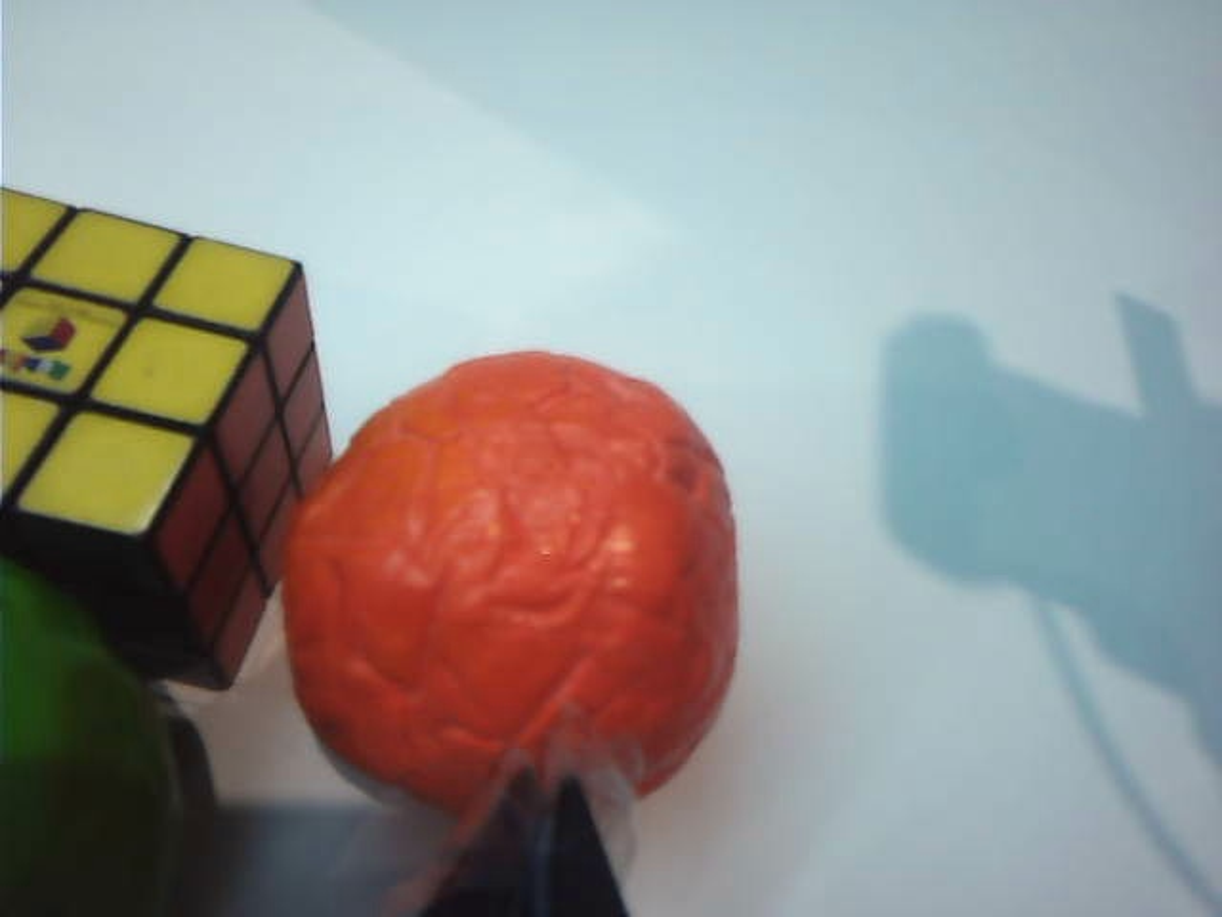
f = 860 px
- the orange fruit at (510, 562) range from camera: 11.1 centimeters.
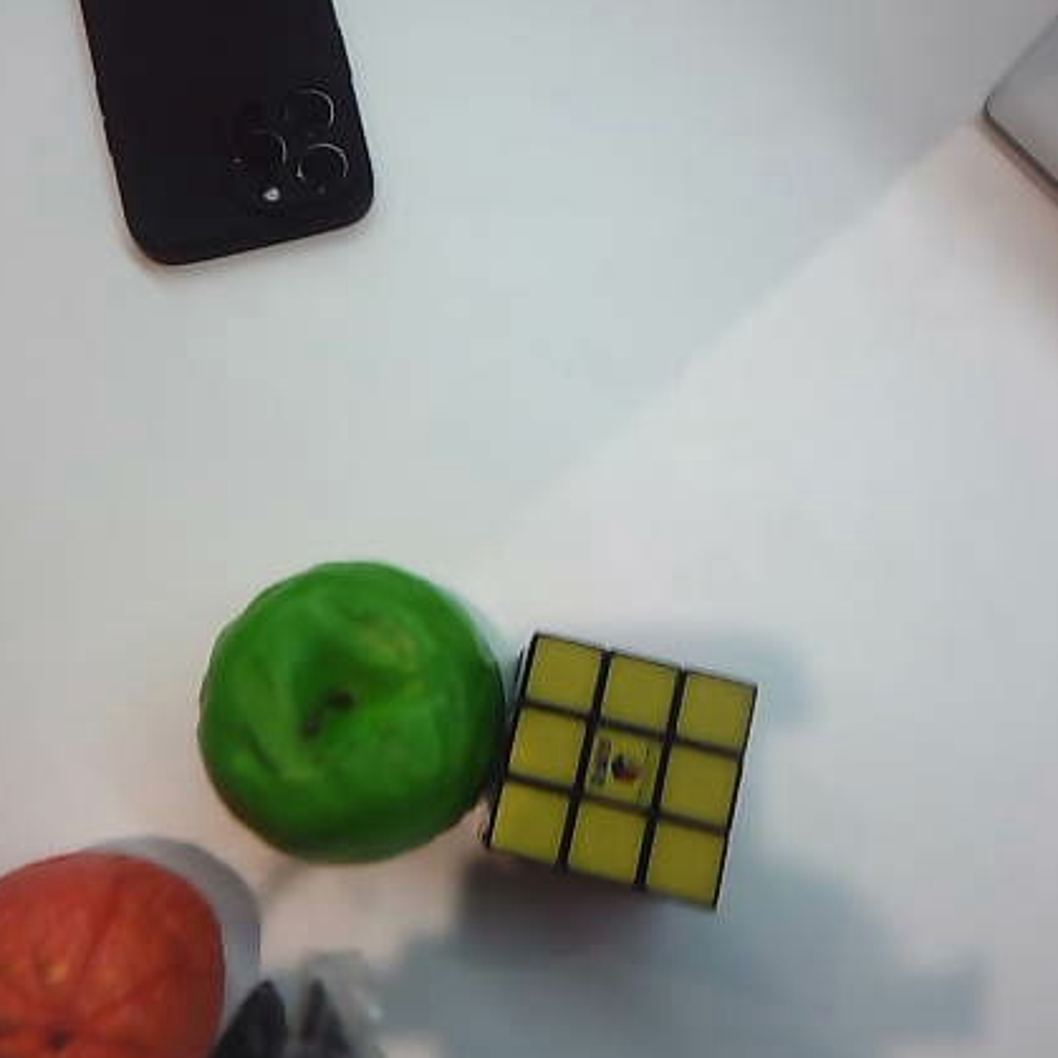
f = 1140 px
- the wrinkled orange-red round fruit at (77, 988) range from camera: 26.4 centimeters.
